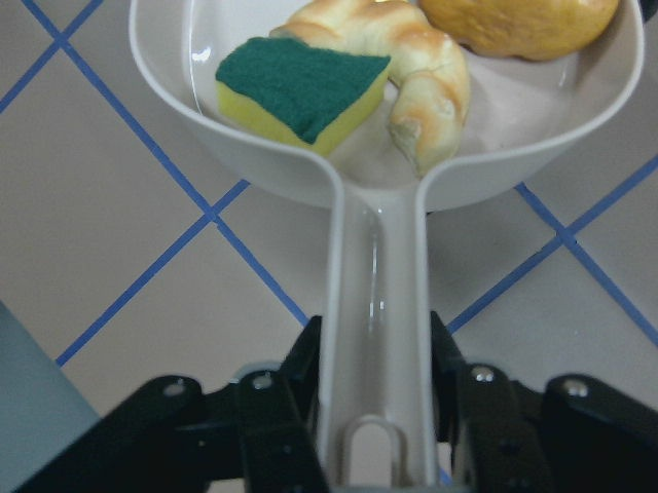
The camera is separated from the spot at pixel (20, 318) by 51 cm.
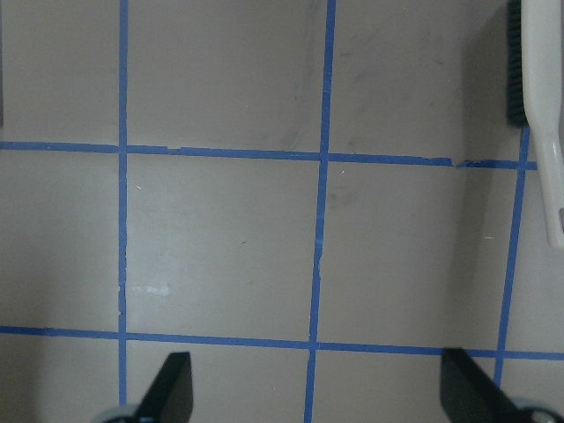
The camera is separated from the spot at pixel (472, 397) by 12 cm.
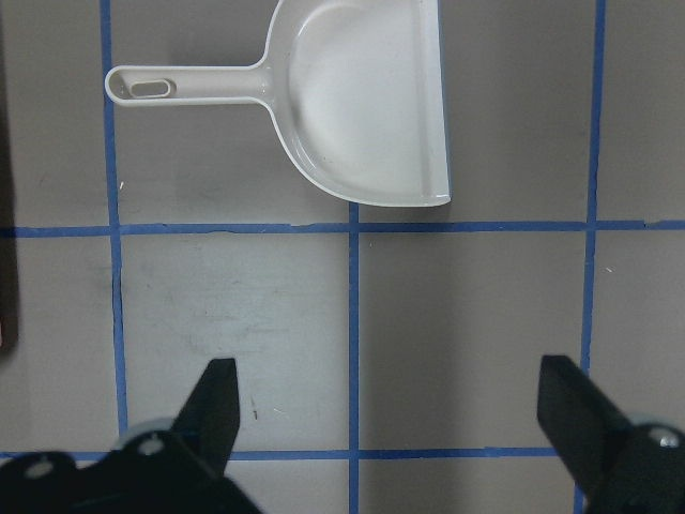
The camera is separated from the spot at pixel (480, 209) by 51 cm.
